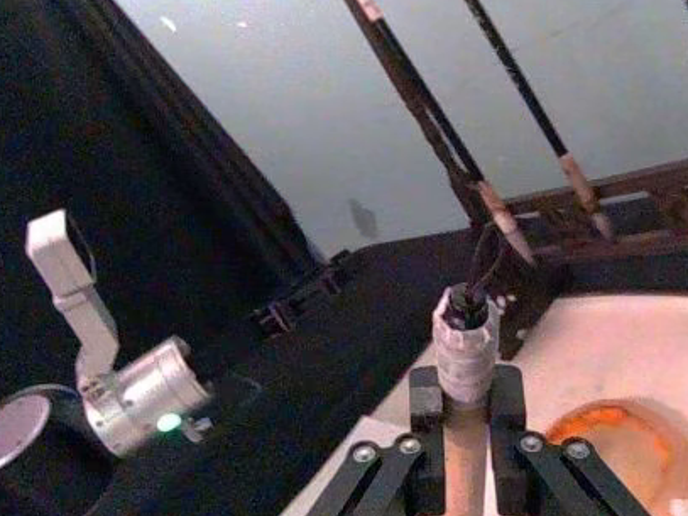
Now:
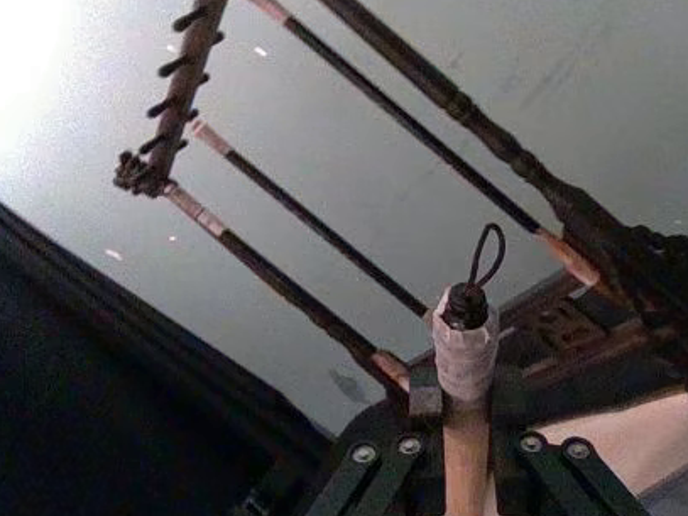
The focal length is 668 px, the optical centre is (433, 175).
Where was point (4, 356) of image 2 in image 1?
[39, 88]
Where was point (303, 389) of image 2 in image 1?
[314, 211]
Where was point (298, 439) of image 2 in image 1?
[293, 254]
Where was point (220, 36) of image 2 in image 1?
out of view
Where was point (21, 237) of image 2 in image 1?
out of view
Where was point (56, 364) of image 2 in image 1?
[87, 113]
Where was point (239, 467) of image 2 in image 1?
[234, 262]
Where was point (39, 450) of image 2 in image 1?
[57, 188]
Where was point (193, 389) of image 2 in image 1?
[209, 179]
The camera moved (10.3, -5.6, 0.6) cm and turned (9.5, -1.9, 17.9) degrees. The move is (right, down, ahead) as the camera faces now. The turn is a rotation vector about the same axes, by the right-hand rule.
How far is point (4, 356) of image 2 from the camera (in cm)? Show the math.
Match in image 1: (39, 88)
Lens distortion: small
With the camera's turn undone = (39, 88) rotated by (-9.5, 1.9, -17.9) degrees = (75, 318)
Disparity in x = 75 - 4 = 71 px
Pixels from centre = 75 - 433 = -358 px
Depth = (focal length * move right - pixels from centre * move ahead) / disparity = (668 * 10.3 - (-358) * 0.6) / 71 = (6880.4 - (-214.8)) / 71 = 7095.2 / 71 = 99.9 cm
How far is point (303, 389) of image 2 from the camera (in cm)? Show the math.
Match in image 1: (314, 211)
Lens distortion: small
With the camera's turn undone = (314, 211) rotated by (-9.5, 1.9, -17.9) degrees = (368, 354)
Disparity in x = 368 - 303 = 65 px
Pixels from centre = 368 - 433 = -65 px
Depth = (focal length * move right - pixels from centre * move ahead) / disparity = (668 * 10.3 - (-65) * 0.6) / 65 = (6880.4 - (-39)) / 65 = 6919.4 / 65 = 106.5 cm
